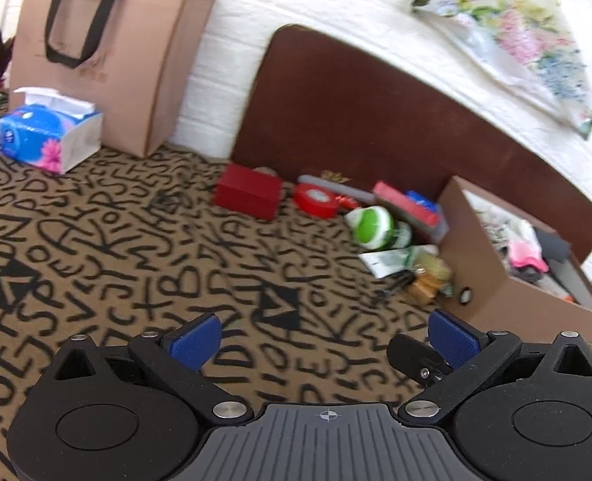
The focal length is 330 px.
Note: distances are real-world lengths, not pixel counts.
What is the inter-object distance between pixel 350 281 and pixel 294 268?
7.3 centimetres

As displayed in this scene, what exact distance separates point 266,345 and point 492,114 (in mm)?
537

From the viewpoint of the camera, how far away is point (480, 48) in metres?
0.409

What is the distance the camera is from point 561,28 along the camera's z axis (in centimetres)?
30.4

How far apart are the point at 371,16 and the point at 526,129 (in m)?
0.361

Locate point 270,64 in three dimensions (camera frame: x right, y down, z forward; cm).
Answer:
(-4.5, -27.1, 45.5)

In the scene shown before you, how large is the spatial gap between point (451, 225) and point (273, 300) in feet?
1.037

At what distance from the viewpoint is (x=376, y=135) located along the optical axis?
505 millimetres

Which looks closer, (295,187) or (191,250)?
(191,250)

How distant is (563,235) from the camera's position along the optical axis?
56.5 cm

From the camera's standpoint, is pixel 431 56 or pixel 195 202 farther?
pixel 431 56

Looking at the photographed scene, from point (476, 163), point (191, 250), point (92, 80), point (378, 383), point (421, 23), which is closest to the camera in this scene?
point (378, 383)

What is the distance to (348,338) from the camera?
31.9 centimetres

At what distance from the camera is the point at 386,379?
290mm

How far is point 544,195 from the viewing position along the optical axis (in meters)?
0.523

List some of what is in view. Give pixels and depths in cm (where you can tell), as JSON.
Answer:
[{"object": "blue tissue pack", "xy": [47, 134]}, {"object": "red tape roll", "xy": [316, 200], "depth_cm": 49.5}, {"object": "red box", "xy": [249, 195], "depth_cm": 40.6}, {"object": "brown cardboard box", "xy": [483, 263], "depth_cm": 36.7}, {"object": "brown paper bag", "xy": [107, 53], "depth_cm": 33.9}]

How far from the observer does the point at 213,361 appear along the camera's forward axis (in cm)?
25.0

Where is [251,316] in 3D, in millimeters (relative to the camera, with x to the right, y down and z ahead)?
(-43, 71, 302)
